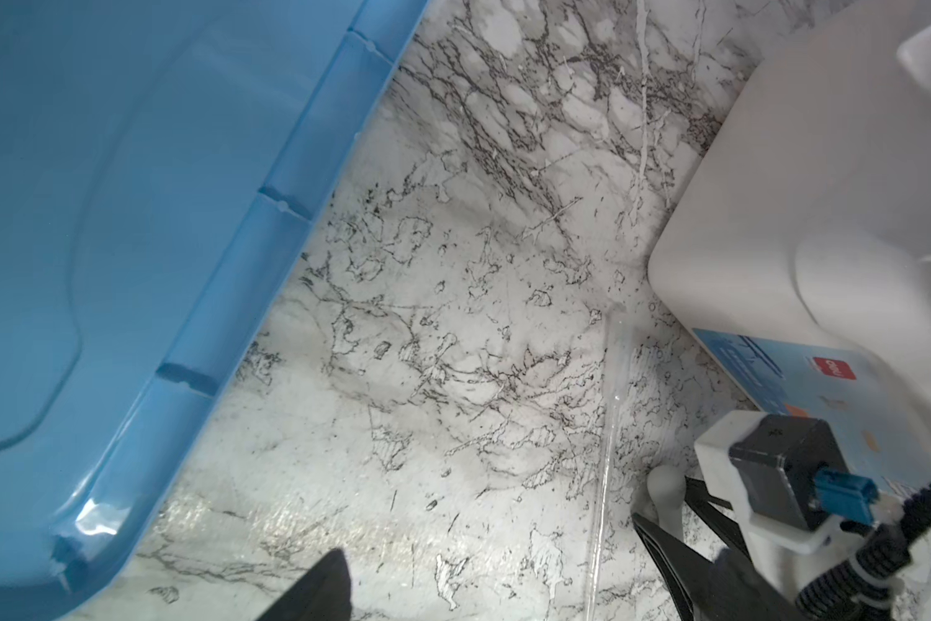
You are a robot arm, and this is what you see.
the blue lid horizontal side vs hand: left
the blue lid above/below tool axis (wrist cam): 9.2 cm up
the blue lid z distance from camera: 15.0 cm
